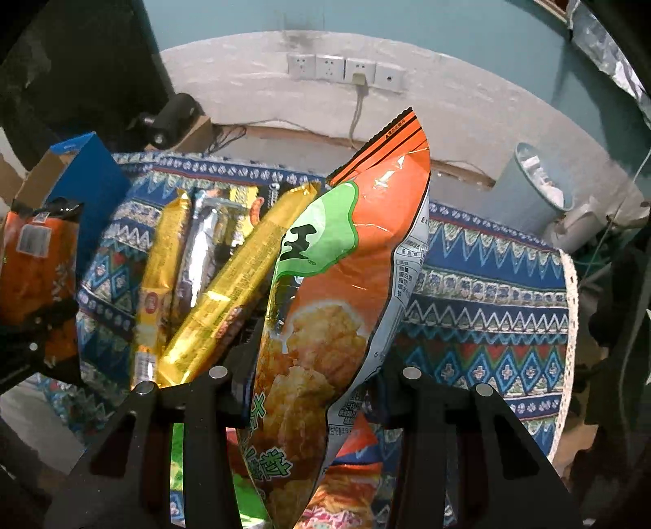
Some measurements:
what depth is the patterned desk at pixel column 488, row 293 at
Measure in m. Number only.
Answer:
0.222
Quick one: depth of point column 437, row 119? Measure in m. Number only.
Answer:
0.610
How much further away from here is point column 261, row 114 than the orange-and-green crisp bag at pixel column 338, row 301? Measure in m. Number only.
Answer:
0.705
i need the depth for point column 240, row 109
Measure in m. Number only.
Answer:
0.772
